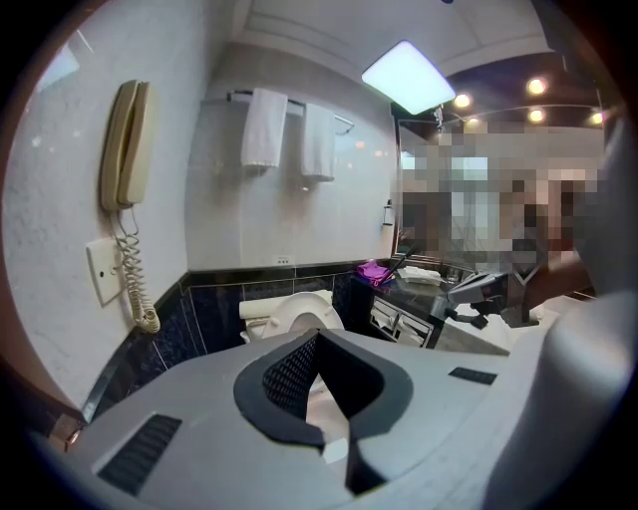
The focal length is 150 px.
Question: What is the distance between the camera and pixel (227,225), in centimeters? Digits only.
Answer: 54.3

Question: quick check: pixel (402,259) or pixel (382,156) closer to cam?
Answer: pixel (402,259)

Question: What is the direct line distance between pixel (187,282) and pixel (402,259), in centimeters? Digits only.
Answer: 96.4

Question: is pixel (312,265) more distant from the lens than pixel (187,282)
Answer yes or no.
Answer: Yes

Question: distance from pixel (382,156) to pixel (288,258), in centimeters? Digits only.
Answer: 86.1

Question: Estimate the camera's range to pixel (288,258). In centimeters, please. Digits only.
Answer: 68.3

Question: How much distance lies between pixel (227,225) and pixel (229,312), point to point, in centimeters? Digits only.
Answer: 38.4

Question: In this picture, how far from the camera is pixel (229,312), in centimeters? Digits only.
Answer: 60.1

